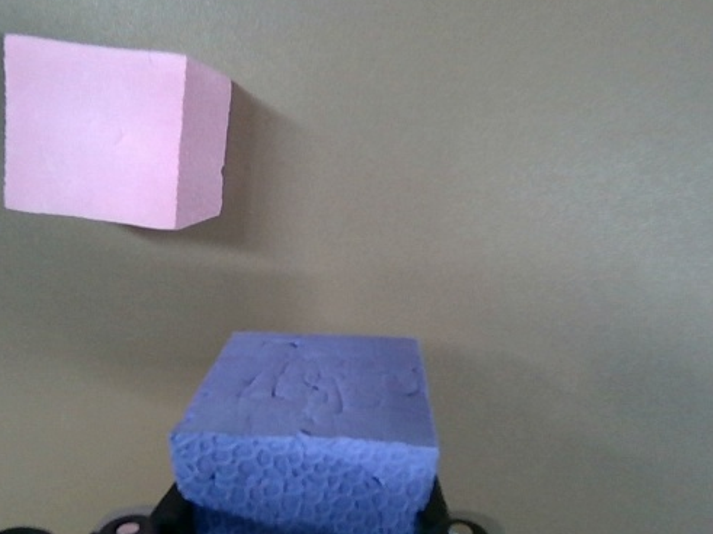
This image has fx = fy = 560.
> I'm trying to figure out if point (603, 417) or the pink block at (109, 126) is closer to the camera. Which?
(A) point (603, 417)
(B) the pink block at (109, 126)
(B)
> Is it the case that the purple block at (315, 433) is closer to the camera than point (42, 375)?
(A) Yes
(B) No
(A)
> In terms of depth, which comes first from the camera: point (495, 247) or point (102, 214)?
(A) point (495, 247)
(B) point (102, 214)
(B)
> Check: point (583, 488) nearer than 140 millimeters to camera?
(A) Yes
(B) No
(B)
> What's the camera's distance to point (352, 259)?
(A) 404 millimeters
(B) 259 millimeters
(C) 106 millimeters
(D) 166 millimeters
(B)
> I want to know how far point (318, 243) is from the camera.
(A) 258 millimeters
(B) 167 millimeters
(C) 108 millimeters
(A)
